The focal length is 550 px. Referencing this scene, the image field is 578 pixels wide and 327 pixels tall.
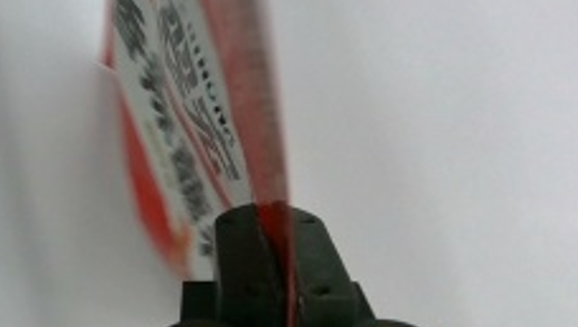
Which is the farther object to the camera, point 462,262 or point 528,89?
point 528,89

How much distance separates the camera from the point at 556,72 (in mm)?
364

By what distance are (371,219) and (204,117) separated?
177 mm

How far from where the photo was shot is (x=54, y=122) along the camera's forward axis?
0.858 feet

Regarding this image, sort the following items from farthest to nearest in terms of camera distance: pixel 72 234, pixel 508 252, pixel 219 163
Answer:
pixel 508 252 → pixel 72 234 → pixel 219 163

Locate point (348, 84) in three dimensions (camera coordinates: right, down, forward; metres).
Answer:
(0.031, -0.043, 0.318)

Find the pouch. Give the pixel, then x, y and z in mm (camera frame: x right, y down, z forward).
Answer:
(188, 128), at (-30, -10, 162)

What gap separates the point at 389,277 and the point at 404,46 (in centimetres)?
13.3

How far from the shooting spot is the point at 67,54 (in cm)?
27.2

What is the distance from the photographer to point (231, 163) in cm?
13.2

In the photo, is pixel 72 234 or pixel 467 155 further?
pixel 467 155

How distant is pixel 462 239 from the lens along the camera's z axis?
1.039 ft

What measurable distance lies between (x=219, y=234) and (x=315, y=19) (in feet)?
0.791

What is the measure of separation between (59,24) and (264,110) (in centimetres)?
21.5

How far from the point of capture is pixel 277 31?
31.2cm

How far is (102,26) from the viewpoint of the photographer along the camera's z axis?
0.281m

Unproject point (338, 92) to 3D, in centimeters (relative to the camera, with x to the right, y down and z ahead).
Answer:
(2.6, -3.8, 31.5)

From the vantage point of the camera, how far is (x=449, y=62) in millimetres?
342

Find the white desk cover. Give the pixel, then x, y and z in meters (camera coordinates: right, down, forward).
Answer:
(493, 166), at (0.115, 0.002, 0.334)
